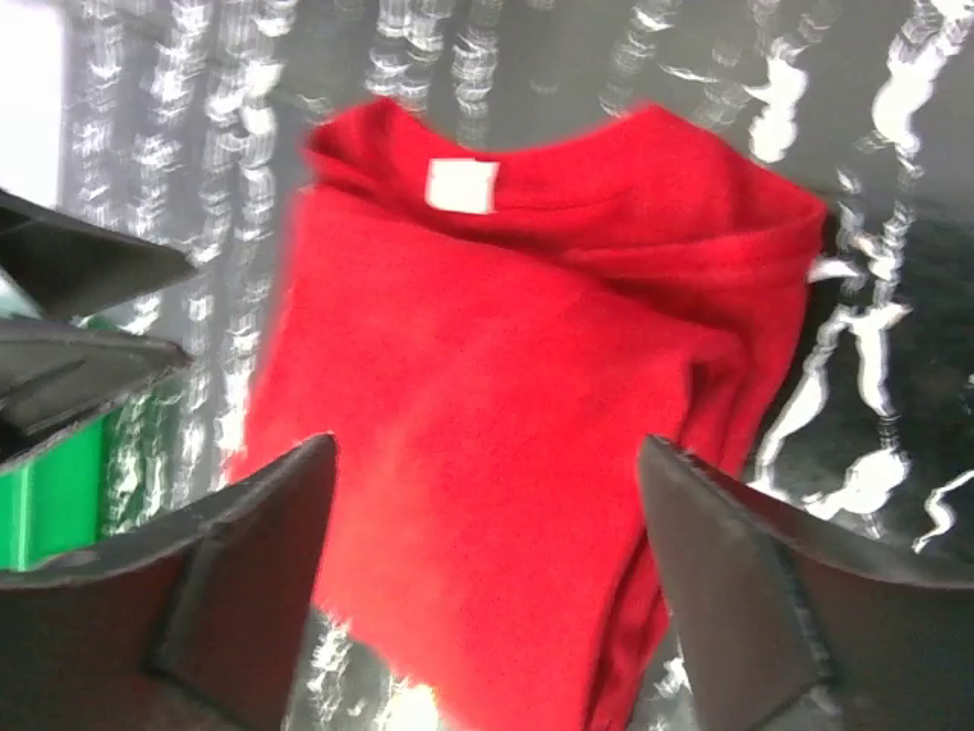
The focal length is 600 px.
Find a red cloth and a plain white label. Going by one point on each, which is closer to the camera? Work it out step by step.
Red cloth: pixel (489, 361), depth ≈ 21.0 cm
Plain white label: pixel (458, 183), depth ≈ 25.7 cm
Compare the depths: 21.0 < 25.7
Closer to the camera: red cloth
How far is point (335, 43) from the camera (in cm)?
32.1
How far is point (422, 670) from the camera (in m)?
0.24
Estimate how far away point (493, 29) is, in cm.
25.5
